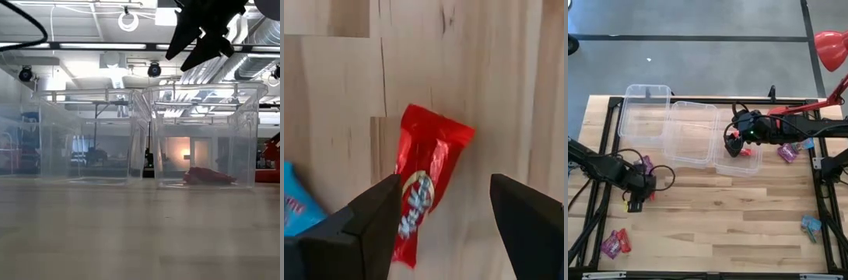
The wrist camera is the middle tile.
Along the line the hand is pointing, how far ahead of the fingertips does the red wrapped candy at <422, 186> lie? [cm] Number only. 1.9
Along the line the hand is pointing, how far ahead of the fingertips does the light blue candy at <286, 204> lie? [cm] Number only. 1.8
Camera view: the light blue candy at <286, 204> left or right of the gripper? left
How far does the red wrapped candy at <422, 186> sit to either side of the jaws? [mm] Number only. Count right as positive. -13
